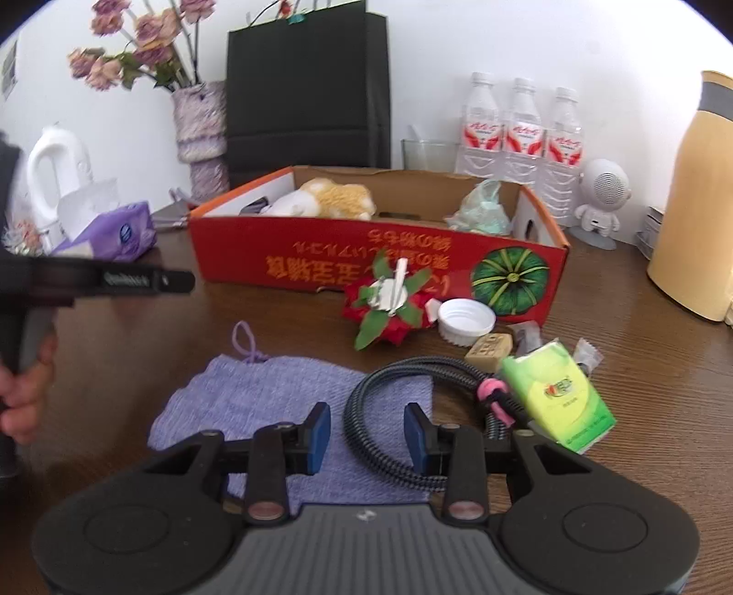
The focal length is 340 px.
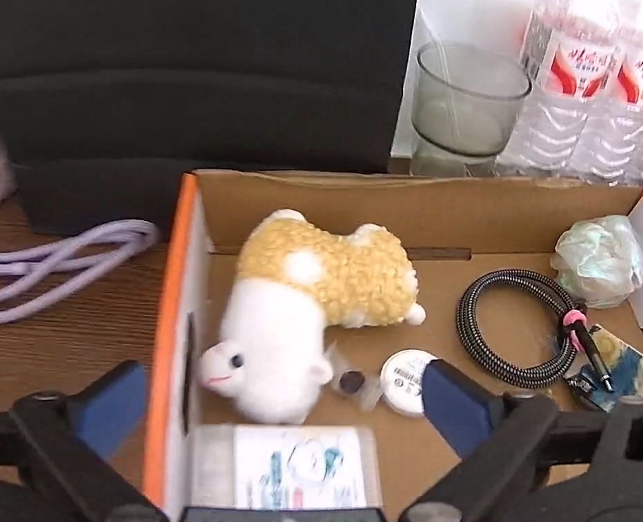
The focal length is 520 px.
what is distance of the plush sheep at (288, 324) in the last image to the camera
0.255 m

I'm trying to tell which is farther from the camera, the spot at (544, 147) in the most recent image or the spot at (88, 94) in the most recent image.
The spot at (544, 147) in the most recent image

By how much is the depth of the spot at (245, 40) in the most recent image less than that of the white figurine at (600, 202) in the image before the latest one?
0.133 m

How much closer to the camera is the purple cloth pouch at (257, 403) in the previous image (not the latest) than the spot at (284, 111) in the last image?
0.105 m

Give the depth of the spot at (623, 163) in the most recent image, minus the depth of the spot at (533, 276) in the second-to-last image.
0.156 m

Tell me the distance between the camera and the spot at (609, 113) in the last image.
0.346 m

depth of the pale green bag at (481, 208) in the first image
0.353 m

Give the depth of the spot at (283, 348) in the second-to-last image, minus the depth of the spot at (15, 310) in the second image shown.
-0.054 m

